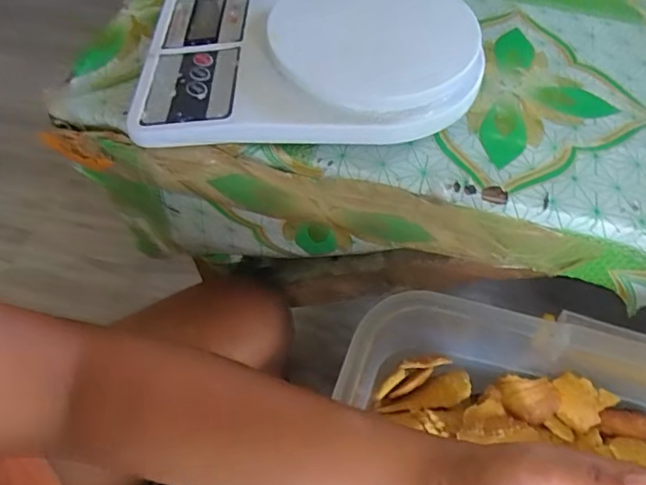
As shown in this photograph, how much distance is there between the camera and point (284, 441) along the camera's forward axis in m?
0.31

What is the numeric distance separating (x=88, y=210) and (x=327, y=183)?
0.90m

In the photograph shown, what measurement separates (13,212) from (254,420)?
1011mm

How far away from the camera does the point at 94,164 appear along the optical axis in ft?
1.20

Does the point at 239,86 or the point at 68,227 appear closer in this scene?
the point at 239,86

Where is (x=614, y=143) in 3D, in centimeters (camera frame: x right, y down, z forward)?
(19.0, -6.5, 32.8)

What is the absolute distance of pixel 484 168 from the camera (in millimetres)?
321

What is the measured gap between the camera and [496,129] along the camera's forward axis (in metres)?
0.34

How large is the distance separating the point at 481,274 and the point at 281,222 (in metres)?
0.17

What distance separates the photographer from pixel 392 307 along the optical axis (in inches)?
15.73

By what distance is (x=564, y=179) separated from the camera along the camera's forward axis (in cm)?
31.1

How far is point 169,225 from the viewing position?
1.408ft

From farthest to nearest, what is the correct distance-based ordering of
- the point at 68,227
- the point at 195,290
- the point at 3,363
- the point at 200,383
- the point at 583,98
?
the point at 68,227
the point at 195,290
the point at 583,98
the point at 200,383
the point at 3,363

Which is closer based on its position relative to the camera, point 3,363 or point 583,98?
point 3,363

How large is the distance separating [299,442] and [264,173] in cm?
16.3

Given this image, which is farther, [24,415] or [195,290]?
[195,290]

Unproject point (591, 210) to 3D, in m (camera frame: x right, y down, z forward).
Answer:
(0.157, -0.019, 0.297)

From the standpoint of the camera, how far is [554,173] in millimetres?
315

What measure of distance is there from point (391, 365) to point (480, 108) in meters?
0.23

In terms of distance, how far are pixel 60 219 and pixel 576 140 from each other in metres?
1.02

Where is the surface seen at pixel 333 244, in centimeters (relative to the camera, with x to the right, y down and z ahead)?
(0.9, 0.1, 39.6)

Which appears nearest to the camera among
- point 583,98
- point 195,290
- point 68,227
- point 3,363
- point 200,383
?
point 3,363

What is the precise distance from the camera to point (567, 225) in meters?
0.30
